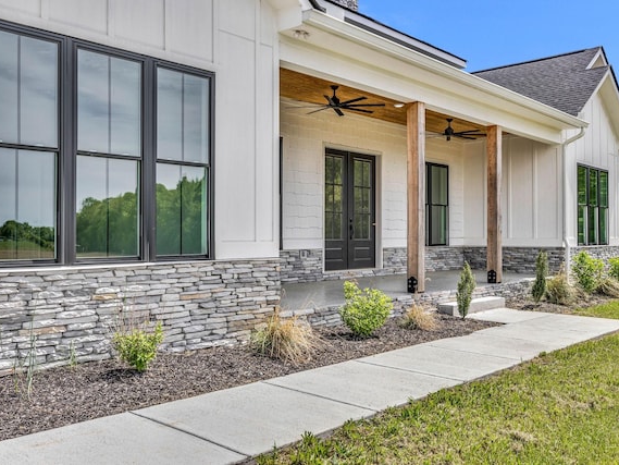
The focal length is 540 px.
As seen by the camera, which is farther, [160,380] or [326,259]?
[326,259]

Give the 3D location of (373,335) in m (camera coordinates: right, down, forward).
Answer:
(0.77, 1.25, 6.58)

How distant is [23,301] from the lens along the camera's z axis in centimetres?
430

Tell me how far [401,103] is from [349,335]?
418 centimetres

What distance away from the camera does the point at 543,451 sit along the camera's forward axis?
11.0ft

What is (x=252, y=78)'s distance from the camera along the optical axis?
20.0 ft

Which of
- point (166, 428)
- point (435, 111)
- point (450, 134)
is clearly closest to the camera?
point (166, 428)

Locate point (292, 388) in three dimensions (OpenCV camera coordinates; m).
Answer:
(-0.14, 1.28, 4.47)

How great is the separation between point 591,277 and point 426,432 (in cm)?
938

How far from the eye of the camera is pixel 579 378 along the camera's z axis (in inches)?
195

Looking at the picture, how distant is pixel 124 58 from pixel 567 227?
35.6 ft

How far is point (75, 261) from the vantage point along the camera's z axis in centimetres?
468

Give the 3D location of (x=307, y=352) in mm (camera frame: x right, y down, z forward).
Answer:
(-23, 1229, 5583)

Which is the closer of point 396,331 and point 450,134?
point 396,331

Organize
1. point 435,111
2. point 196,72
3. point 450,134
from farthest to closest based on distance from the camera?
point 450,134 → point 435,111 → point 196,72

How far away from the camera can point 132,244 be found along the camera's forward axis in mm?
5130

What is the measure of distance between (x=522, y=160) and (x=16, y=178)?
11.7 metres

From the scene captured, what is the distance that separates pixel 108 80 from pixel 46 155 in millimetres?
933

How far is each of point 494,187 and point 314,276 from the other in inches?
153

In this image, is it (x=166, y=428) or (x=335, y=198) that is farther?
(x=335, y=198)

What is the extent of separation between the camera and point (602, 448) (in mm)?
3450

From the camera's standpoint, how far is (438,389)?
14.8 feet

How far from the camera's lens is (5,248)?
4309 millimetres
